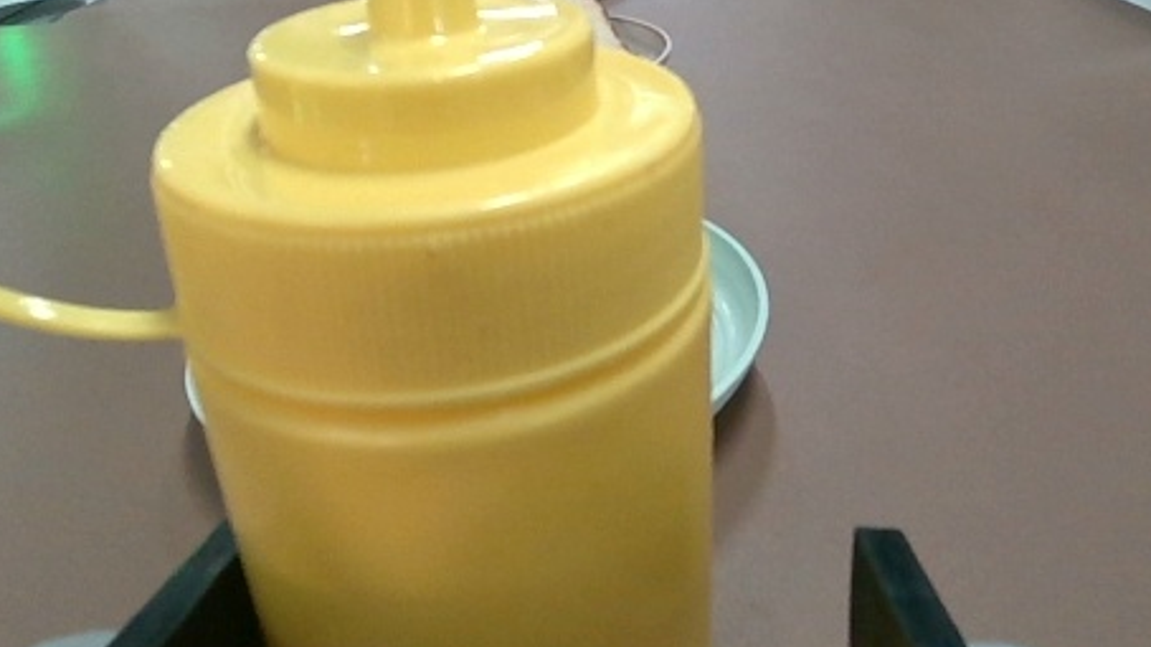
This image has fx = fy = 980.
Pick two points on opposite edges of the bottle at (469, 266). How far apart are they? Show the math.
True size ≈ 5.5 cm
Opposite edges: (171, 268), (706, 265)
Size in the image = √((706 − 171)² + (268 − 265)²) = 535 px
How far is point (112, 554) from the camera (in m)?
0.280
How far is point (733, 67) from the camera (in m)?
0.674
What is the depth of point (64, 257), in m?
0.456
